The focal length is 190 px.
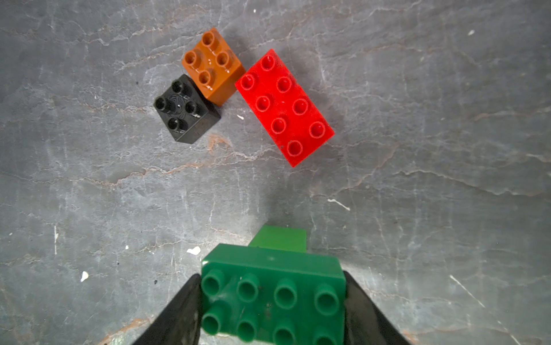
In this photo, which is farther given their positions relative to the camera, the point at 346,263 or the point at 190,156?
the point at 190,156

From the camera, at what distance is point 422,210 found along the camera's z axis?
12.2 cm

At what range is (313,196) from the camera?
0.135 metres

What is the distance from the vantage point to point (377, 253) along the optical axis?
0.128 meters

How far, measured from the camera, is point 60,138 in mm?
180

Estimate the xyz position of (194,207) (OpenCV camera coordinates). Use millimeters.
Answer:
(-60, 27, 154)

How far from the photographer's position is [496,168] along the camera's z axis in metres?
0.114

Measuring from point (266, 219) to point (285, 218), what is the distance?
1.4 cm

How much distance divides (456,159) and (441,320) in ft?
0.310

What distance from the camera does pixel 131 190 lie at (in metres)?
0.165

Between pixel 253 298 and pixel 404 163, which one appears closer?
pixel 253 298

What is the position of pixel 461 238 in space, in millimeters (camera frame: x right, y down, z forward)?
(118, 38, 118)

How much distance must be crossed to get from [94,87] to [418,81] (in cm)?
25.4

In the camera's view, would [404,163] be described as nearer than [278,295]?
No

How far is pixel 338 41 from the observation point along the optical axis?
13.0 centimetres

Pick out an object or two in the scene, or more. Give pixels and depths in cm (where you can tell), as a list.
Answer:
- lighter green brick [278, 238]
- dark green oblong lego brick [272, 295]: 8.1 cm

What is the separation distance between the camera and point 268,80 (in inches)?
4.77

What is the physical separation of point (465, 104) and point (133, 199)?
24.8cm
